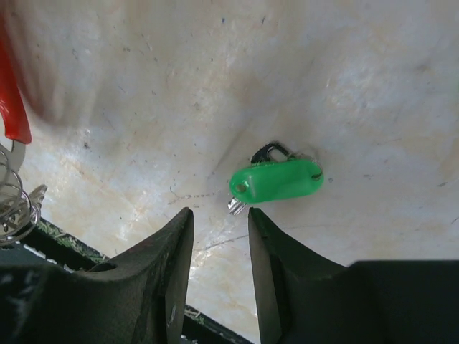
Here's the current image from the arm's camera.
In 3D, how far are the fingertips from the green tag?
I estimate 2.8 centimeters.

